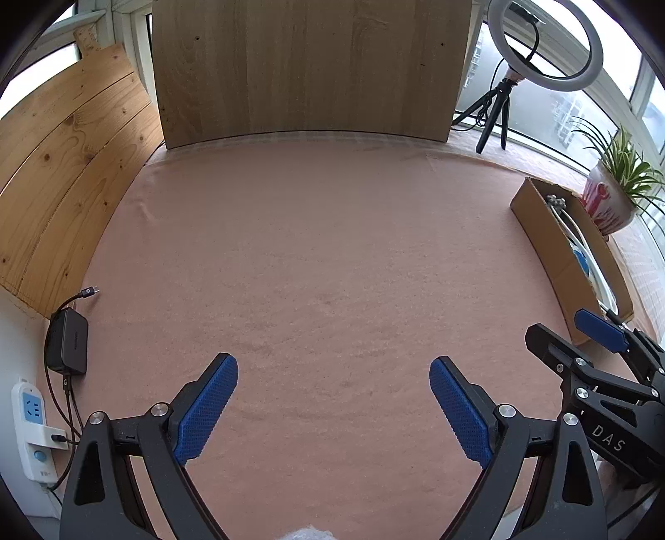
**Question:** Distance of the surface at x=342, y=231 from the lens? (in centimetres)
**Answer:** 27.6 cm

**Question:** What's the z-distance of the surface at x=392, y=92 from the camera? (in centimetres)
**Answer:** 35.0 cm

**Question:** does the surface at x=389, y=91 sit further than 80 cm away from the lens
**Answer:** No

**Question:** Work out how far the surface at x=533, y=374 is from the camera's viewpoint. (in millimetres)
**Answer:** 202 mm

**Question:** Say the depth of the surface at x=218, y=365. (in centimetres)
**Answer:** 9.3 cm

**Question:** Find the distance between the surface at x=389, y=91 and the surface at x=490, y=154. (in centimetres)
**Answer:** 27.4 cm

